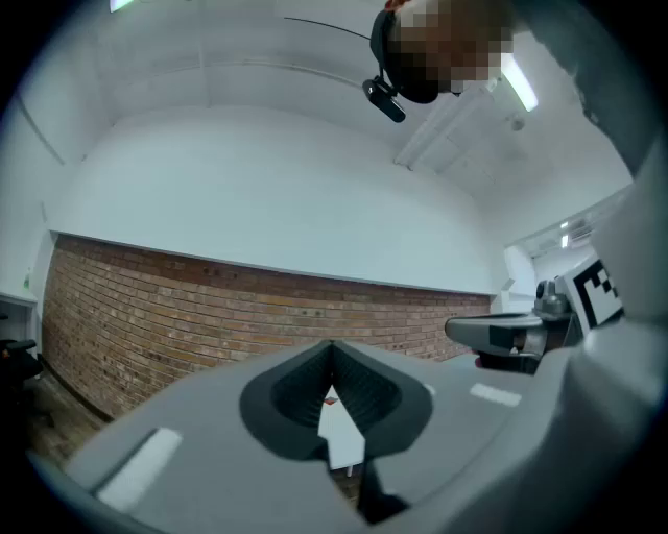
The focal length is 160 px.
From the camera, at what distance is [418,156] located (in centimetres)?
140.7

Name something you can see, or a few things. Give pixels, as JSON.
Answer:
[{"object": "red packet", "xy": [331, 399]}]

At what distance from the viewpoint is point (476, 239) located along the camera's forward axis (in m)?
1.67

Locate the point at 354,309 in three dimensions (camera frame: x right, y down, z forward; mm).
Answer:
(141, 286, 1024)

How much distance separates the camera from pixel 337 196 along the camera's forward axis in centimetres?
105.2

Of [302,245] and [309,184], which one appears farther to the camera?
[309,184]

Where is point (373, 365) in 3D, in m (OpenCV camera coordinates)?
(0.020, 0.049, 0.070)

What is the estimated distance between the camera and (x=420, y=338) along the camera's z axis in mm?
1129

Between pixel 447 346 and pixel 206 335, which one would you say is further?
pixel 447 346

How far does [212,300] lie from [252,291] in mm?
243

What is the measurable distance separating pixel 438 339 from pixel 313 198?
1559 millimetres

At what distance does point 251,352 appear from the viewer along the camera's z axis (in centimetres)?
76.3

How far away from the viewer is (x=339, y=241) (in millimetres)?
961

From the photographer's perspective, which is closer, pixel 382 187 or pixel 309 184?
pixel 309 184

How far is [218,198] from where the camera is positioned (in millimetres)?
782

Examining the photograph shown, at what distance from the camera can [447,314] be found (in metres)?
1.30

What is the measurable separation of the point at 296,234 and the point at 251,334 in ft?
2.07

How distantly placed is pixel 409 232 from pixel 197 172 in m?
1.63
